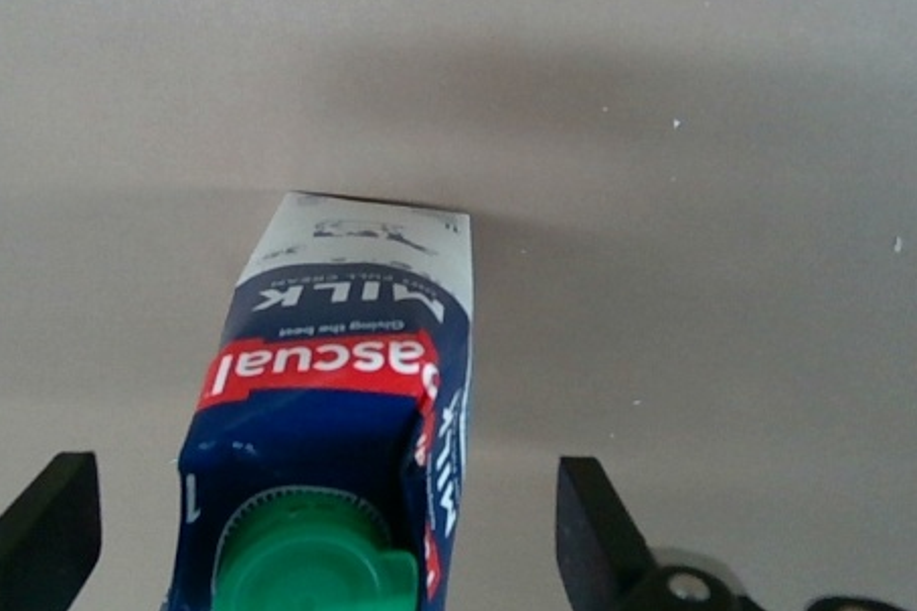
Q1. How far is the green cap from where the fingertips are in cm? Return JSON.
A1. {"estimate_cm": 3.4}

